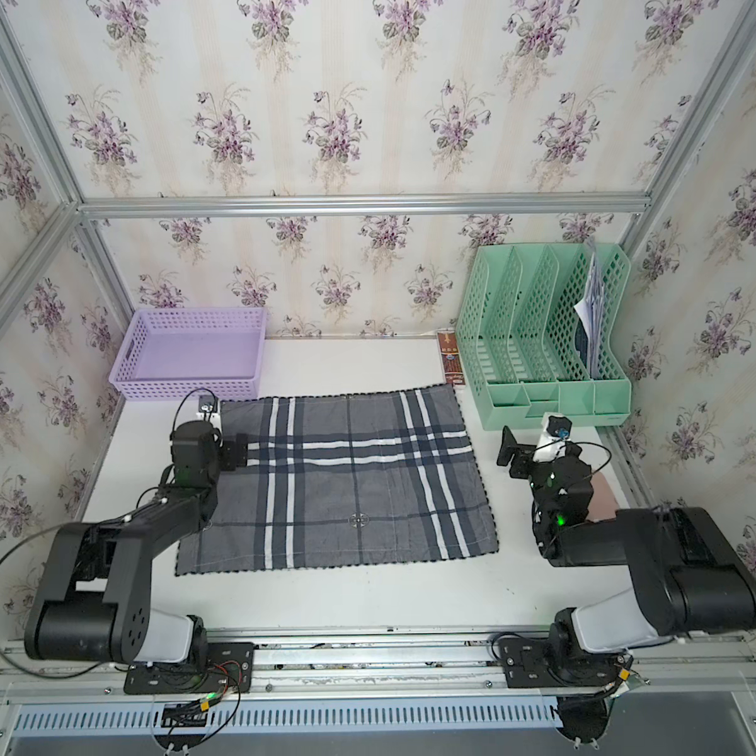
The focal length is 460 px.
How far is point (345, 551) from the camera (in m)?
0.87
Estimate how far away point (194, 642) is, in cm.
66.2
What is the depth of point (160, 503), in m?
0.61
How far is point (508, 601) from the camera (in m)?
0.84
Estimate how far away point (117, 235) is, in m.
1.03
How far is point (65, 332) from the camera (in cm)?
95.4
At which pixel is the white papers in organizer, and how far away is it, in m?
(588, 312), 0.936 m
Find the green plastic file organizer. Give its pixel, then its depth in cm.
(544, 332), 109.0 cm
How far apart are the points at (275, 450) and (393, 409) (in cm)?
29.1
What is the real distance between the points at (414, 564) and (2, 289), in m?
0.86
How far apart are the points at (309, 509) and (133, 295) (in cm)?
70.0
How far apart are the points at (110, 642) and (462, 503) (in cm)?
68.2
